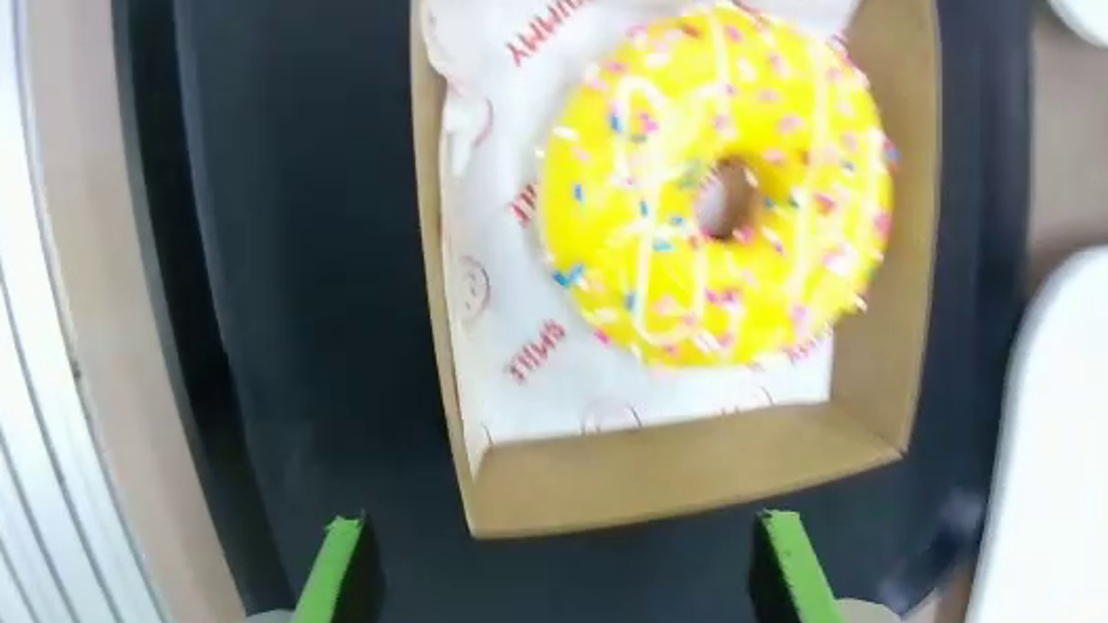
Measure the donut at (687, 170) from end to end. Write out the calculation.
True size ~ 8.6 cm
Edge pixels: (652, 23), (775, 351)
Size in the image = sqrt((775 - 652)**2 + (351 - 23)**2) = 350 px
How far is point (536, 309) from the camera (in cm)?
20.5
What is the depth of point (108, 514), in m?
0.317
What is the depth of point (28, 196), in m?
0.267
